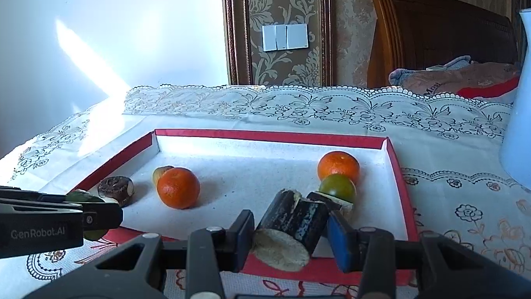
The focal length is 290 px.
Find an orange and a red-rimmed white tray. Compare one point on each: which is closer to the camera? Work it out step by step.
Orange: pixel (176, 186), depth ≈ 26.1 cm
Red-rimmed white tray: pixel (241, 168), depth ≈ 34.3 cm
Comparison: 26.1 < 34.3
Closer: orange
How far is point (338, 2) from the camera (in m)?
1.08
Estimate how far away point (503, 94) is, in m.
1.10
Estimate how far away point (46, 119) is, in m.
0.75
